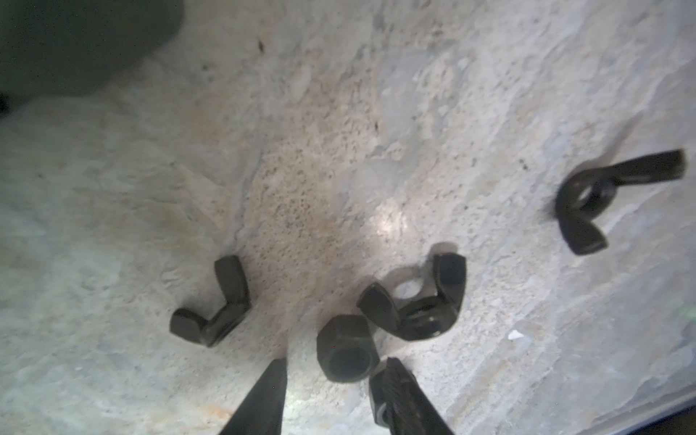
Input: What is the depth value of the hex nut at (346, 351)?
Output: About 0.085 meters
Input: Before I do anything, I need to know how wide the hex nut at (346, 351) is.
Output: About 0.020 meters
